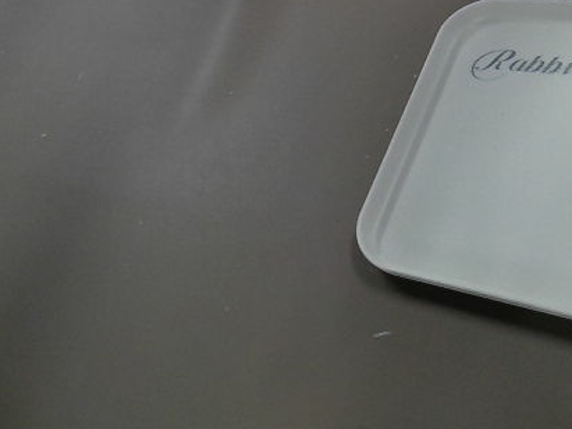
In terms of distance to the camera, between the point at (555, 295) and the point at (337, 191) the larger belongs to the point at (337, 191).
In camera coordinates, the point at (49, 392) has a depth of 46.3 cm.
A string stretched from the point at (49, 392) to the point at (337, 191) would measure 25.2 cm.
Comparing the point at (276, 211) with the point at (419, 394), the object at greater depth is the point at (276, 211).
The distance separating the point at (327, 314) and the point at (555, 295) is roughly 13.5 cm.
The 3D distance between the point at (171, 404) and the point at (419, 394) comes to 16.3 cm.
In this image, the depth of the point at (327, 314) is roughly 40.4 cm.
The estimated depth of the point at (171, 404) from the camera is 41.7 cm.
